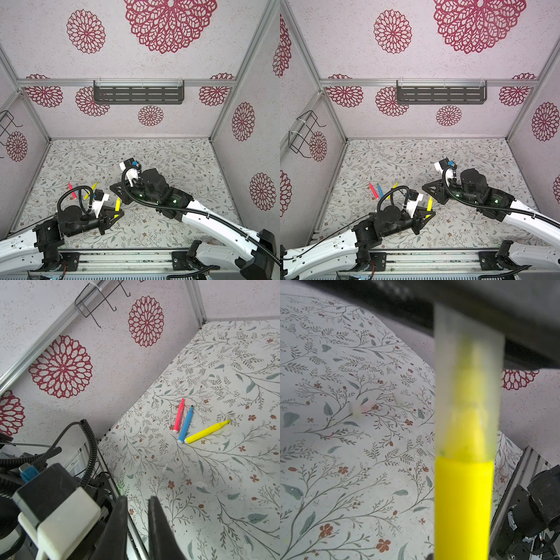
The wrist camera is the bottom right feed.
Q: Can you tell how much farther the camera is from the point at column 425, row 436 than from the point at column 328, row 472 in millimeters? Roughly is fine.
A: ~141 mm
Q: What is the distance between the camera and the point at column 527, row 421 in millimeters? Roughly is fine.
A: ~642 mm
Q: Is the gap between the camera and the point at column 331, row 398 smaller than 200 mm? Return a boolean.
A: false
